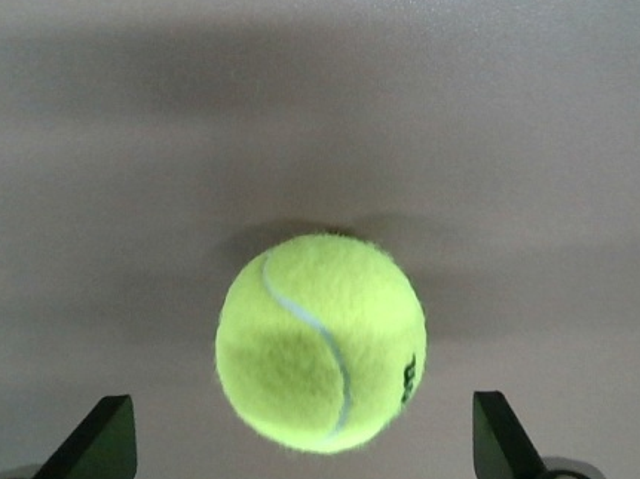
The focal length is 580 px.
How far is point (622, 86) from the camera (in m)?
0.190
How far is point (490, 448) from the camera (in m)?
0.131
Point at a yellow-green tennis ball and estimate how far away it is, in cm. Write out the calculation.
Position in the image: (320, 334)
Opposite edges: (320, 235), (320, 453)
Size in the image = 453 - 235 = 218 px
Actual size ≈ 6.5 cm
Depth = focal length · actual size / size in the image = 580 · 6.5 / 218 = 17.3 cm
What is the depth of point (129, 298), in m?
0.217
